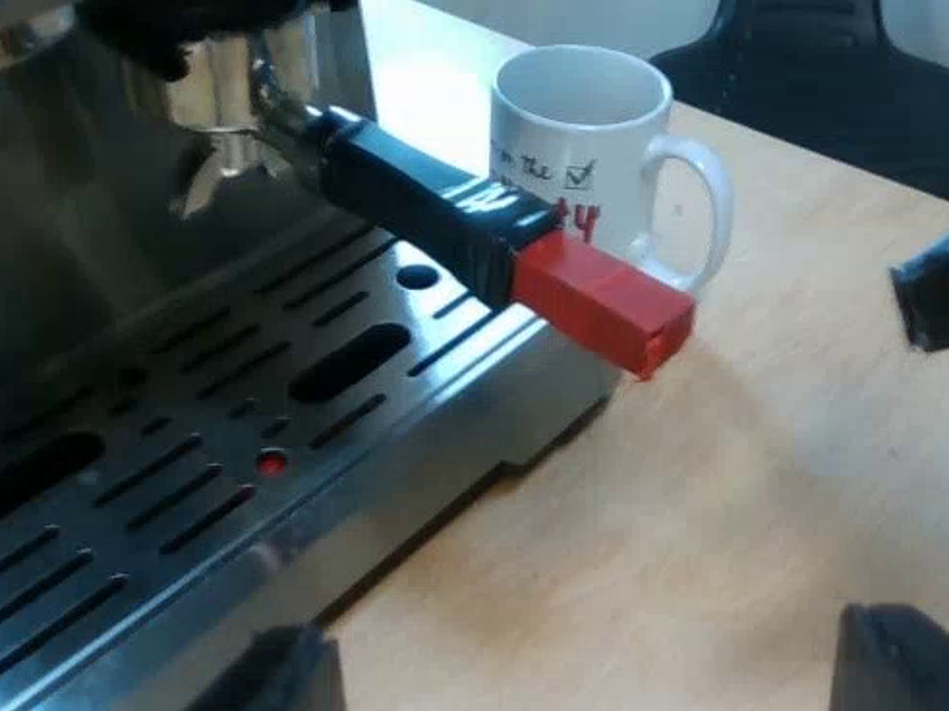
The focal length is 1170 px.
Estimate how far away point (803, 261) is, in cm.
59.9
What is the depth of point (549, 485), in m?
0.47
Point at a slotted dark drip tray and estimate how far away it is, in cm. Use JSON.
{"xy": [78, 501], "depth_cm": 36.6}
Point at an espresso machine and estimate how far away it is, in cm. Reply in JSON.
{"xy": [211, 393], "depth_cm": 41.0}
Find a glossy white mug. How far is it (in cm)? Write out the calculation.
Pixel: (592, 153)
Endpoints: (495, 79), (731, 220)
Span in pixels = √((731 − 495)² + (220 − 79)²) = 275 px
Actual span ≈ 12.4 cm
Depth = focal length × actual span / span in pixels = 1170 × 12.4 / 275 = 52.8 cm
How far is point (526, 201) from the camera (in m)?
0.32
